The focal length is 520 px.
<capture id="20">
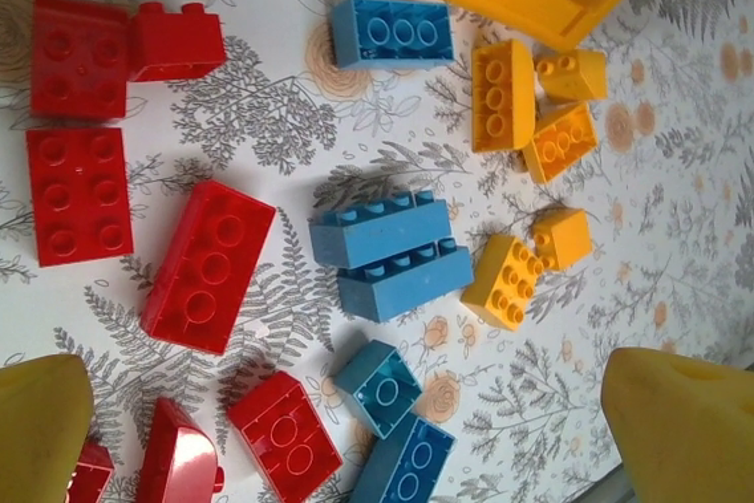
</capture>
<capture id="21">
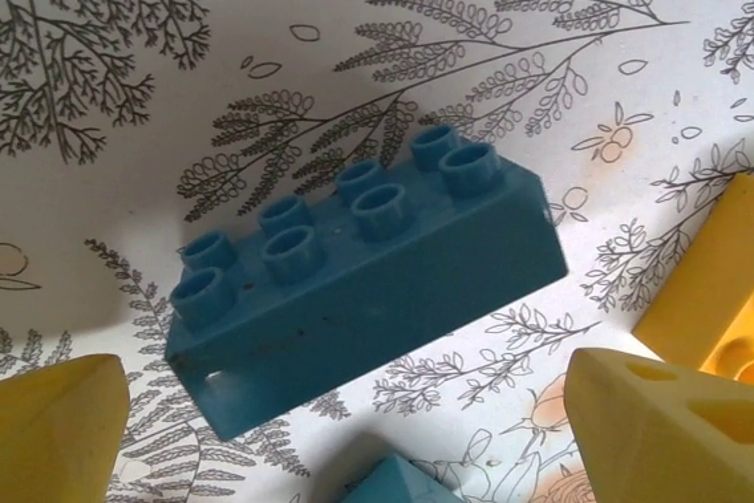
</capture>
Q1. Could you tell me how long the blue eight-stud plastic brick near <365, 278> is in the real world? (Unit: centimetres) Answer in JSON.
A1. {"value_cm": 6.3}

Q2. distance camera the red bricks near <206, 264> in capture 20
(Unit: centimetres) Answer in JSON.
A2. {"value_cm": 20.7}

